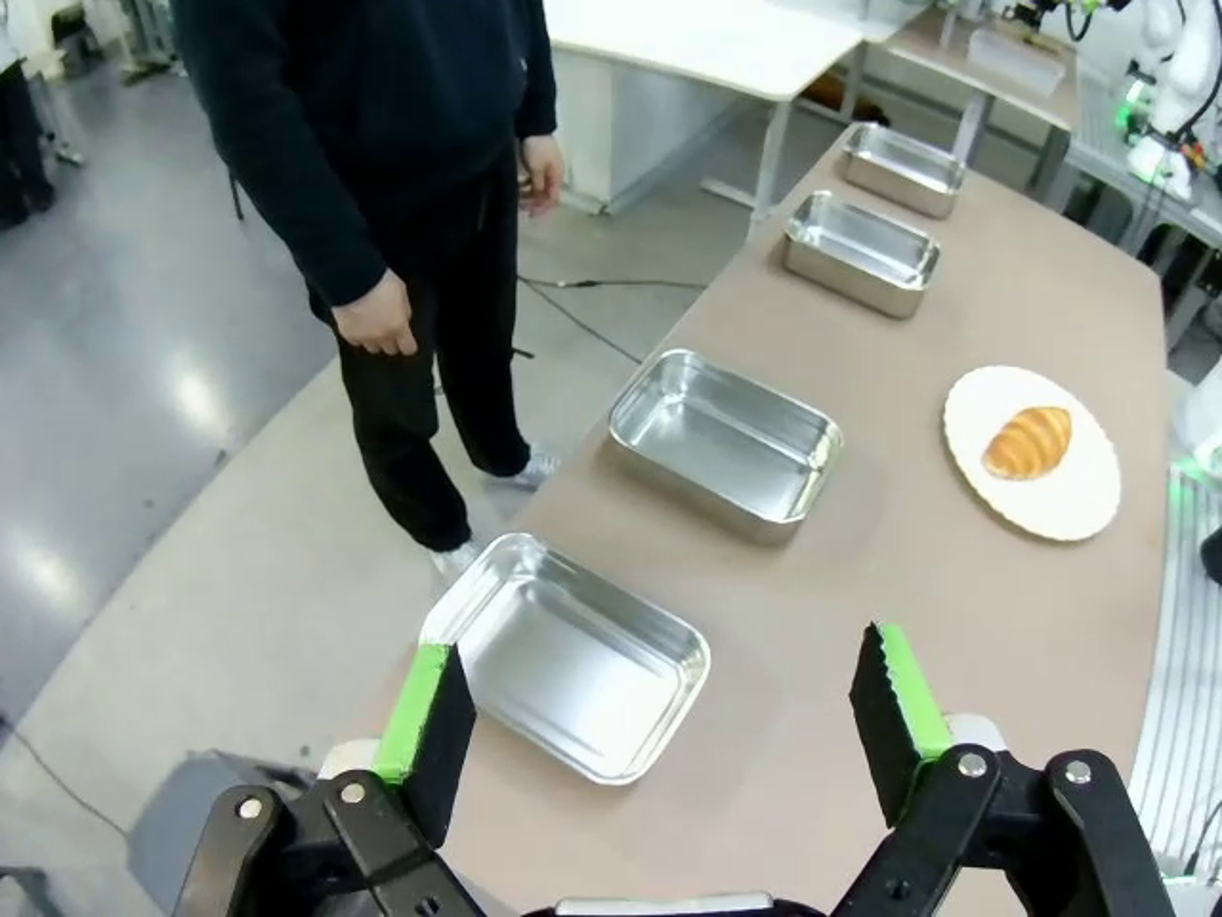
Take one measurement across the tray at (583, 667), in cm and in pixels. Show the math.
Actual span ≈ 13.0 cm
Edges: (515, 731), (609, 583)
Apparent span = √((609 − 515)² + (731 − 583)²) = 175 px
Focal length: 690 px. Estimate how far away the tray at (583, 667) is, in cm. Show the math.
Depth = focal length × actual span / apparent span = 690 × 13.0 / 175 = 51.3 cm
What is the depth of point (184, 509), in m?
1.61
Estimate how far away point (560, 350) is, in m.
1.93
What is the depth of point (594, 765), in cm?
46.8
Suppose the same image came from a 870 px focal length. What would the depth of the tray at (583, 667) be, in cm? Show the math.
Depth = focal length × actual span / apparent span = 870 × 13.0 / 175 = 64.6 cm
